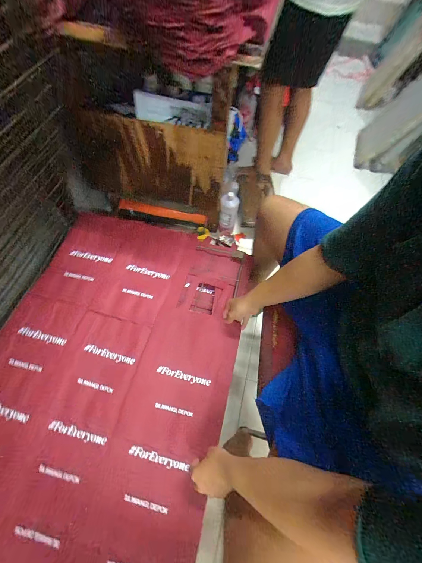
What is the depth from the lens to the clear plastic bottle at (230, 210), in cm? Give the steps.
Edge pixels: (231, 191), (225, 234)
True size across the line of sight: about 20.9 cm
Apparent size = sqrt((231 - 225)^2 + (234 - 191)^2) = 43 px
Focal length: about 240 px
Distance = focal length * true size / apparent size = 240 * 20.9 / 43 = 116.7 cm
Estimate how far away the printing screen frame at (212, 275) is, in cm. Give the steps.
Edge pixels: (221, 247), (201, 313)
True size across the line of sight: about 22.6 cm
Apparent size = sqrt((221 - 201)^2 + (313 - 247)^2) = 69 px
Distance = focal length * true size / apparent size = 240 * 22.6 / 69 = 78.6 cm
